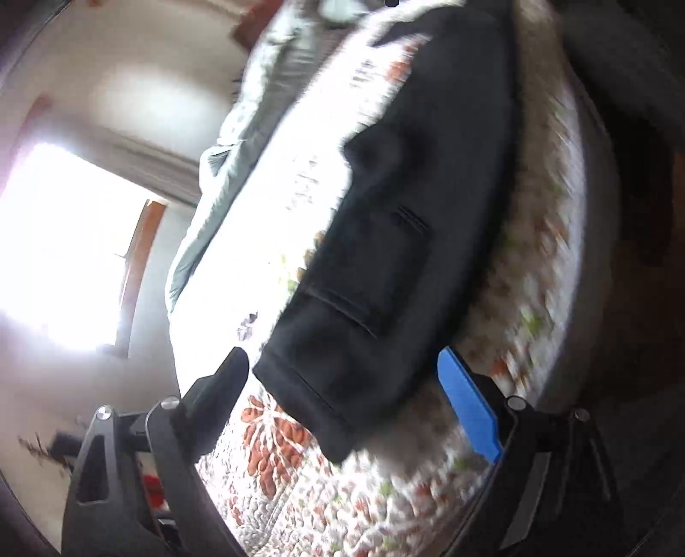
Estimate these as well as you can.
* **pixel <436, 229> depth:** 18.4 centimetres
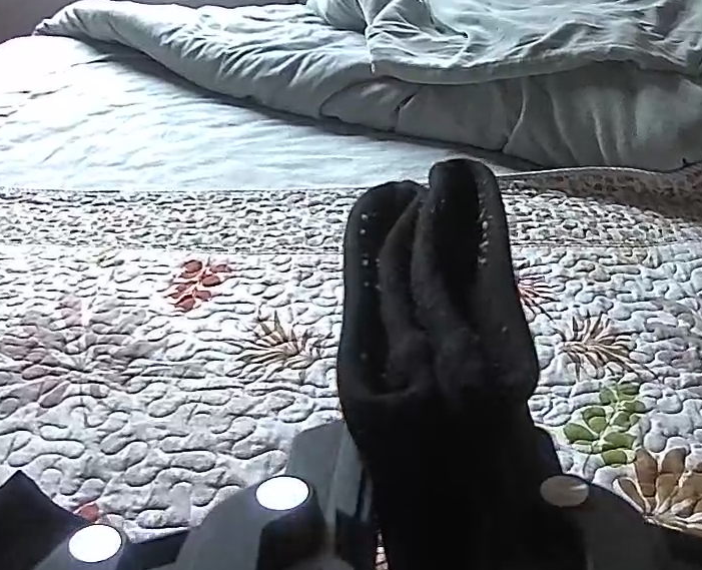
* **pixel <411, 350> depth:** 9.3 centimetres
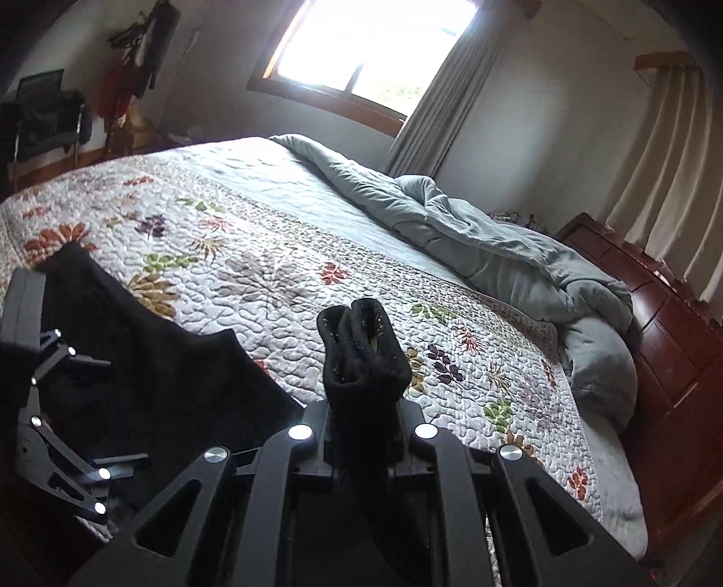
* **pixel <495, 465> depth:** 6.7 centimetres
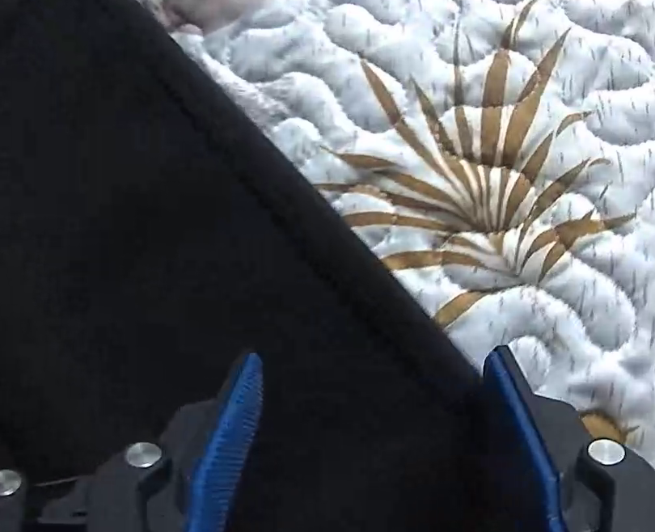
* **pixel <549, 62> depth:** 13.9 centimetres
